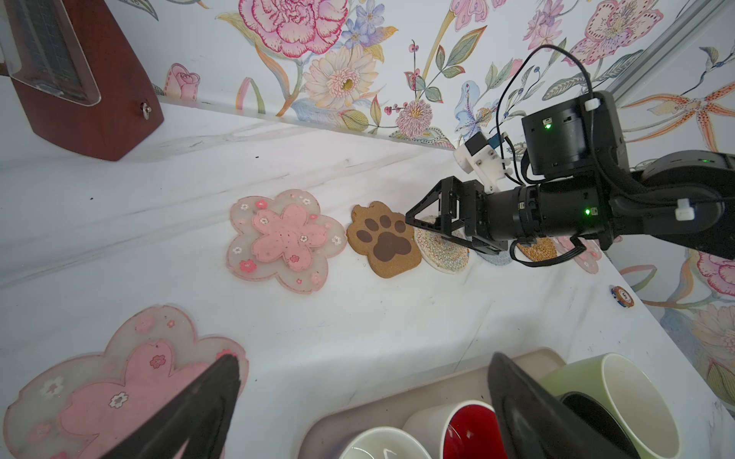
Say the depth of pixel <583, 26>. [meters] It's about 0.518 m away.
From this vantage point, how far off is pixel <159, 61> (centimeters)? Pixel <159, 61> sits about 40.3 cm away.
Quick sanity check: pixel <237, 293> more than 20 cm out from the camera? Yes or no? Yes.
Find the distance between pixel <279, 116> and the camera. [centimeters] The camera is 51.3 cm from pixel <279, 116>.
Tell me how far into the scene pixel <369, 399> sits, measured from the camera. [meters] Maybe 0.267 m.
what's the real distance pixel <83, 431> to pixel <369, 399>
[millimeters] Somewhere around 228 mm.
